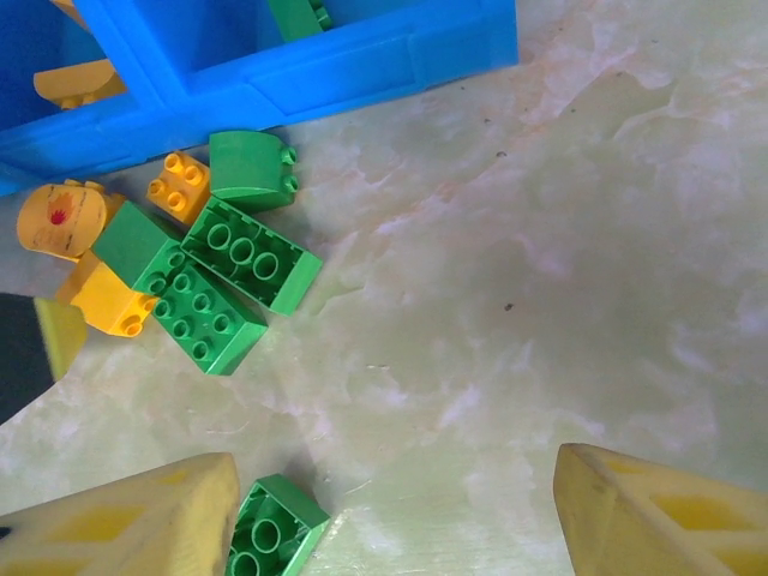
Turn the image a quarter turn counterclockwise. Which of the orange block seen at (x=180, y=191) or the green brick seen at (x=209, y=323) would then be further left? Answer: The orange block
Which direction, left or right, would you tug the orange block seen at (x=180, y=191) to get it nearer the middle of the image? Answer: Right
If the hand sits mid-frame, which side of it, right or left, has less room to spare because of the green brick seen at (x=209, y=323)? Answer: Left
